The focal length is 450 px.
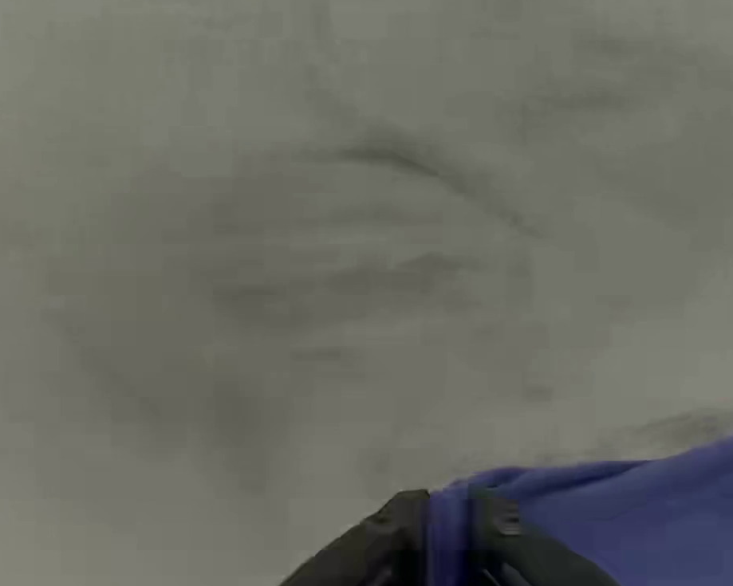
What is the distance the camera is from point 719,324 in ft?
0.467

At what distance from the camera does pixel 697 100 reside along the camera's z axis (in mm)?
181

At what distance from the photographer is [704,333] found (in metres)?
0.142

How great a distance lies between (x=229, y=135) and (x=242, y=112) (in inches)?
0.51

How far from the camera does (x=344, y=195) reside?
0.520 feet

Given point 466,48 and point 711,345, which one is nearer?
point 711,345

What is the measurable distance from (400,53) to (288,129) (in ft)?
0.210

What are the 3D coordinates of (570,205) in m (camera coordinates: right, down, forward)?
(0.077, -0.034, 0.159)

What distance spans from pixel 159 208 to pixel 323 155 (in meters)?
0.065

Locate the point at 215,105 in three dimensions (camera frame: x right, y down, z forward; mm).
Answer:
(-65, -77, 176)

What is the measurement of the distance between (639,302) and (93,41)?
29.7 cm

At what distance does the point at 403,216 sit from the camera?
0.520ft

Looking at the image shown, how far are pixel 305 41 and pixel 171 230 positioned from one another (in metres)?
0.106

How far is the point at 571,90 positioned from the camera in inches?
7.02

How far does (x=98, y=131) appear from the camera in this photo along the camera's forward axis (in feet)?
0.570

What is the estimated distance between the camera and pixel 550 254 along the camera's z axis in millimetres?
156

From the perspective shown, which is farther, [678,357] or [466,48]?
[466,48]

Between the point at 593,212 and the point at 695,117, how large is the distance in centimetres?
9.6

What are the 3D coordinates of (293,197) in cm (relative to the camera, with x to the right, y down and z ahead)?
(-2.6, -3.4, 16.0)

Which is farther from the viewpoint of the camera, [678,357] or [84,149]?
[84,149]

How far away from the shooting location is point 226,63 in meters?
0.186
